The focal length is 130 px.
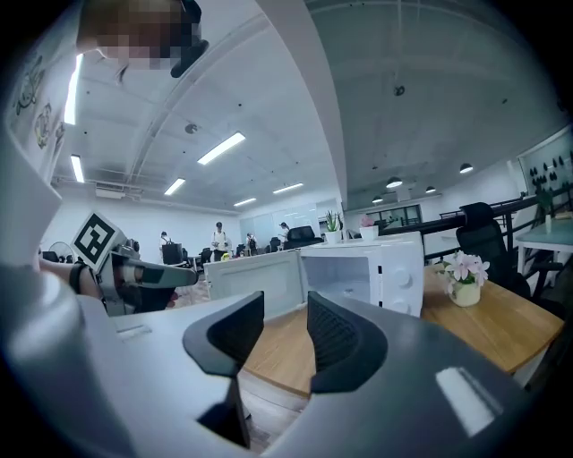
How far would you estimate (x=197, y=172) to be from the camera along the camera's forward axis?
12.318 ft

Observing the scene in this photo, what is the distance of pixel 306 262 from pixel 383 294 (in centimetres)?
33.3

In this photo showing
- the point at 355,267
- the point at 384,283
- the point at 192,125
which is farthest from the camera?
the point at 192,125

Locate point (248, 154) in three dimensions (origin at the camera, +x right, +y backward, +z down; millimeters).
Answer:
(-1059, -3479, -2029)

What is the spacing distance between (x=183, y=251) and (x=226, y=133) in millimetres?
4445

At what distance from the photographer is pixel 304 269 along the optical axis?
552 mm

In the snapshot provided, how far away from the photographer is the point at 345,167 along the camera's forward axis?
227.4 cm

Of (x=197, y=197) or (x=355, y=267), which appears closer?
(x=355, y=267)

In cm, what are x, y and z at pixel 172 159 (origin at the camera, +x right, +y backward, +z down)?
(-320.8, -291.6, -187.9)

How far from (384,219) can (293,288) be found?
6.535 metres

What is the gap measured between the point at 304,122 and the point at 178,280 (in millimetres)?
3535

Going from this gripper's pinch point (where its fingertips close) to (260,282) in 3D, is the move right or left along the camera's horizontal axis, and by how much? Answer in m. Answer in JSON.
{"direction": "left", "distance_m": 0.084}

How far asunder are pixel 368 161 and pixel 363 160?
0.230 metres

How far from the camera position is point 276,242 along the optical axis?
5.269m

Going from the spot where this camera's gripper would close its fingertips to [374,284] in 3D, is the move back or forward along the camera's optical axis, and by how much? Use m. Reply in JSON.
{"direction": "forward", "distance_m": 0.209}

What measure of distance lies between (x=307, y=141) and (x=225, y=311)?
3.985 meters

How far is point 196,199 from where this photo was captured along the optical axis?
17.126 ft

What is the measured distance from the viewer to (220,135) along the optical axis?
2649mm

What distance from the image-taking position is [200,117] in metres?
2.033

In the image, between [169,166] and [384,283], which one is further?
[169,166]

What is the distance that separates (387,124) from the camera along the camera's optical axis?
85.54 inches

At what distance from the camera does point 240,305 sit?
0.074m

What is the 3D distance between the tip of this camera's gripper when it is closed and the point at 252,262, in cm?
37.1

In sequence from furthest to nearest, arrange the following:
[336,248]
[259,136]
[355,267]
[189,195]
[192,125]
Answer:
1. [189,195]
2. [259,136]
3. [192,125]
4. [355,267]
5. [336,248]

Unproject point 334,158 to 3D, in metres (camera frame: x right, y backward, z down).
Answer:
(0.758, -1.924, -1.057)

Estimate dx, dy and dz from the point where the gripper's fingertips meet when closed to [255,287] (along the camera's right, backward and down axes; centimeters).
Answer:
(-10.2, -34.6, 16.7)
